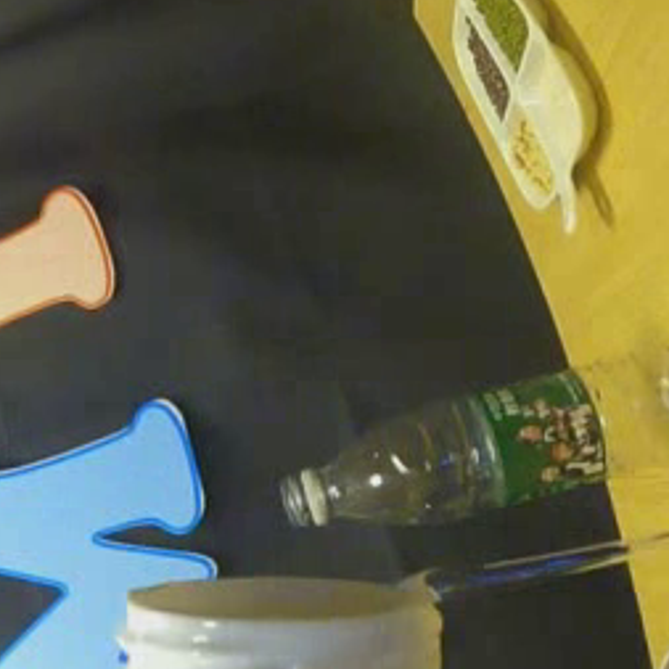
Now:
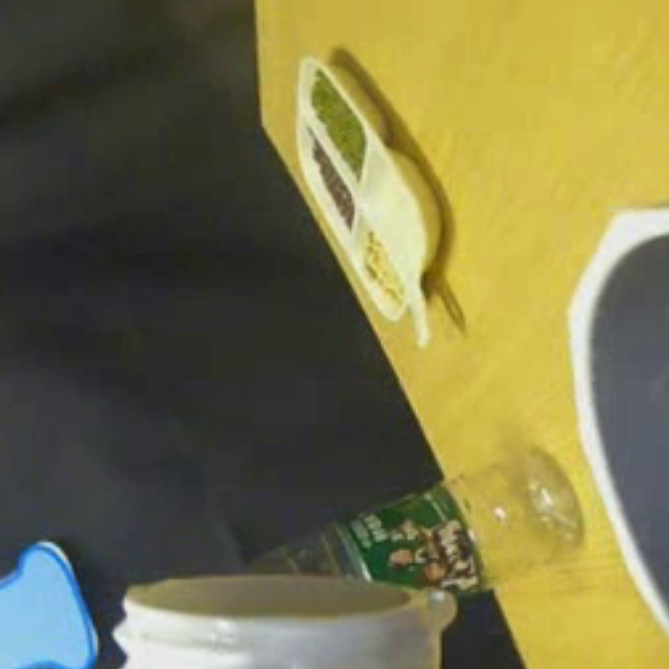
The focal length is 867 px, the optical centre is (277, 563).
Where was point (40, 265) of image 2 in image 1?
[177, 135]
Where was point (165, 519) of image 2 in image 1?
[284, 386]
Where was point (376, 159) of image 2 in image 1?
[537, 52]
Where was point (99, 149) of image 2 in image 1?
[247, 25]
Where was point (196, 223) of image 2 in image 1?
[343, 103]
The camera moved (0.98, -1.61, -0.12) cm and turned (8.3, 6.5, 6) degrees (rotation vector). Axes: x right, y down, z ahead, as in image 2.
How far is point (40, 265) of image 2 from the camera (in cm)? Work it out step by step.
In image 1: (177, 135)
Lens distortion: too large to triangulate
Estimated depth ≈ 90.8 cm
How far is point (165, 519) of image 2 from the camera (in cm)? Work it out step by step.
In image 1: (284, 386)
Lens distortion: too large to triangulate
Estimated depth ≈ 84.1 cm
